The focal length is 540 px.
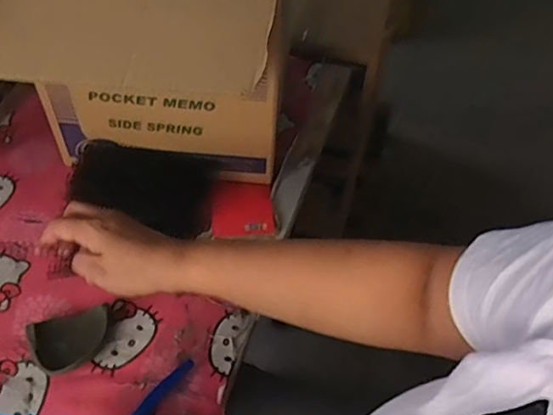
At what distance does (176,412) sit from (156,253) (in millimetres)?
202

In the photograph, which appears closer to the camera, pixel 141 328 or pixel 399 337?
pixel 399 337

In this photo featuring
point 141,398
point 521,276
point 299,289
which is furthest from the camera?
point 141,398

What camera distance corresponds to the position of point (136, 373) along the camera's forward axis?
0.578 metres

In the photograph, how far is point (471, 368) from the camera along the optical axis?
277 mm

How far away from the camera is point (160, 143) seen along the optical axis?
0.708 meters

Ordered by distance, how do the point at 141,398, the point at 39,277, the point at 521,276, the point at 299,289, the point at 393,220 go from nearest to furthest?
the point at 521,276, the point at 299,289, the point at 141,398, the point at 39,277, the point at 393,220

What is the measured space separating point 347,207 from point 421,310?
2.903ft

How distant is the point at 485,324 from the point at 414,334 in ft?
0.377

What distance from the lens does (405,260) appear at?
0.434 metres

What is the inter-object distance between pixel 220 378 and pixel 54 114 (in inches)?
15.63

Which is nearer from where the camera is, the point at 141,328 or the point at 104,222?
the point at 104,222

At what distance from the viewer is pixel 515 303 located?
0.308 metres

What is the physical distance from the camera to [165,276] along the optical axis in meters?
0.452

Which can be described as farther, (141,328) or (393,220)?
(393,220)

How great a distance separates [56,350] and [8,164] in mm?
319

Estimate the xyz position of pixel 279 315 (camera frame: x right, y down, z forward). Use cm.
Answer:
(0.3, 9.3, 46.7)

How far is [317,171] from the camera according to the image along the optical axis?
3.967ft

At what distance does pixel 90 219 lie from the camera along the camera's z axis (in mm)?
462

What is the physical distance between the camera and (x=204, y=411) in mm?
556

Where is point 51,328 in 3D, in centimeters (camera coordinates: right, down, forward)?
(-24.9, 13.3, 58.4)

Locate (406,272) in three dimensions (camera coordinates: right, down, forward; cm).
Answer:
(10.1, 5.1, 43.0)

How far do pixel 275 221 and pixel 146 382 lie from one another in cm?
26.3
